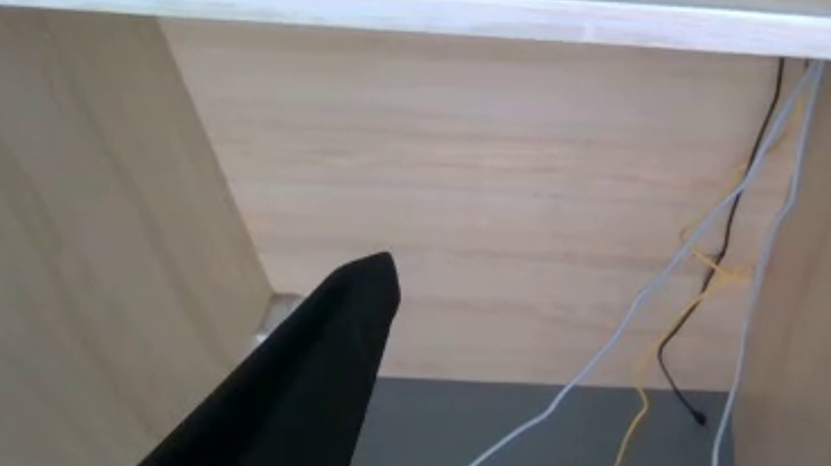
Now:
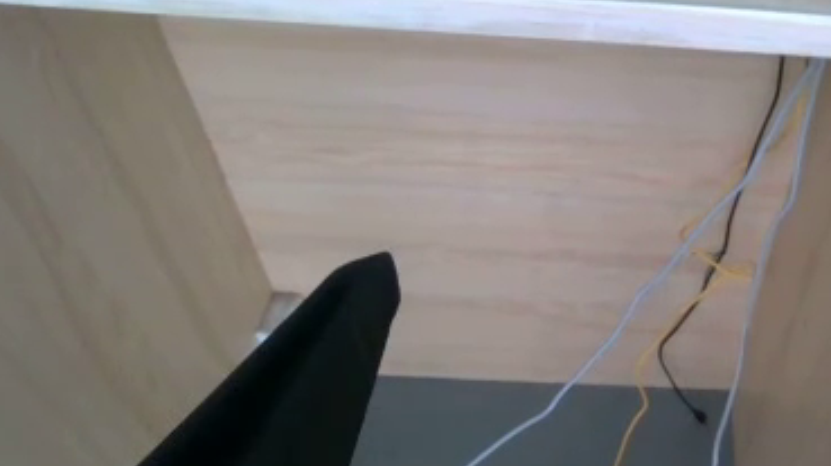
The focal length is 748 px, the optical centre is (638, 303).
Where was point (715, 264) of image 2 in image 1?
[714, 266]
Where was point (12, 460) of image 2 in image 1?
[12, 461]
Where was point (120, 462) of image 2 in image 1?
[120, 463]
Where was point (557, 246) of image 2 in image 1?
[557, 248]
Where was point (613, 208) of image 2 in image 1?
[613, 209]
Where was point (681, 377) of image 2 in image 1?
[680, 378]
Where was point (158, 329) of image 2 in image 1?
[159, 331]
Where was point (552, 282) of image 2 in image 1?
[552, 284]
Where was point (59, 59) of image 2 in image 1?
[60, 61]
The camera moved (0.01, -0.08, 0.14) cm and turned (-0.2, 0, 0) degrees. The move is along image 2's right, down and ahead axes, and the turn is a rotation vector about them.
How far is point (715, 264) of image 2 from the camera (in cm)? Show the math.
Match in image 1: (714, 266)
Lens distortion: small
Without the rotation = (714, 266) rotated by (0.2, 0, 0) degrees = (714, 263)
Shift in x = 714 − 715 = -1 px, too small to triangulate
Estimated depth ≈ 109.4 cm
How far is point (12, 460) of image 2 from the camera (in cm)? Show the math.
Match in image 1: (12, 461)
Lens distortion: too large to triangulate
Estimated depth ≈ 68.6 cm
